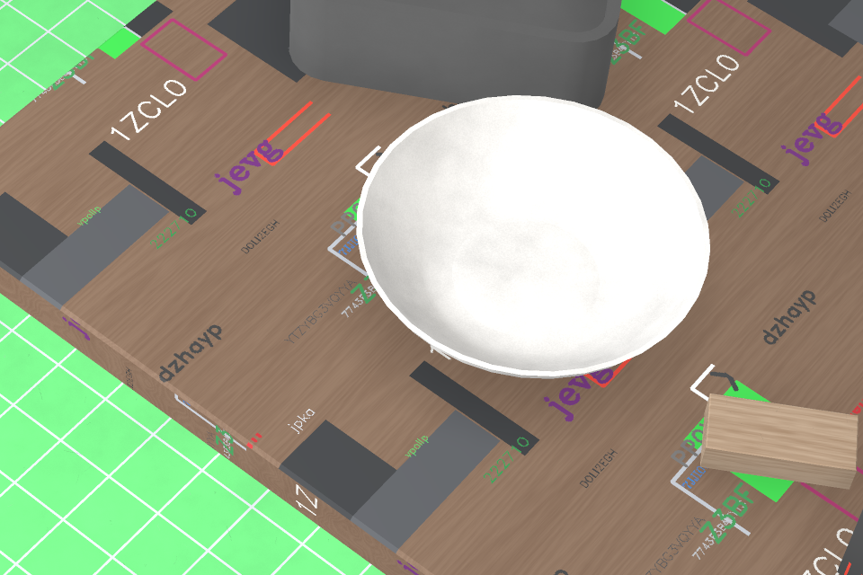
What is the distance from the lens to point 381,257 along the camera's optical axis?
47.78 inches

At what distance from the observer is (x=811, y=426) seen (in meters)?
1.180

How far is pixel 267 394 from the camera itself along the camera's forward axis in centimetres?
119.2

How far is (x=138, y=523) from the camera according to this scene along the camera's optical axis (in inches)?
80.98

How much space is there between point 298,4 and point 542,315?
0.725ft

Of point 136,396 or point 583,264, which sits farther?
point 136,396

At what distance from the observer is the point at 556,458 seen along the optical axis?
1.181 metres

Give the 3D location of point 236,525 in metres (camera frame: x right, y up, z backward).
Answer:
(-0.171, -0.209, -2.062)

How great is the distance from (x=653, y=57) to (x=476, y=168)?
0.479ft

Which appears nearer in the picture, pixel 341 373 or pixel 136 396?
pixel 341 373

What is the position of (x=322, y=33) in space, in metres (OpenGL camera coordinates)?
(-0.060, 0.139, -1.290)

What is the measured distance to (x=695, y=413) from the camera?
1.203 metres

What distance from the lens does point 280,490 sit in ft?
3.884

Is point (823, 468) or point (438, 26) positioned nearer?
point (823, 468)

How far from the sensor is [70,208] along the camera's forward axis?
1.255 m

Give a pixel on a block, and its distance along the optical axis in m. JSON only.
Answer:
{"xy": [779, 441], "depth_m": 1.173}

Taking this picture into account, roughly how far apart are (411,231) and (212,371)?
13.2 cm

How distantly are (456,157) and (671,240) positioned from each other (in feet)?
0.407
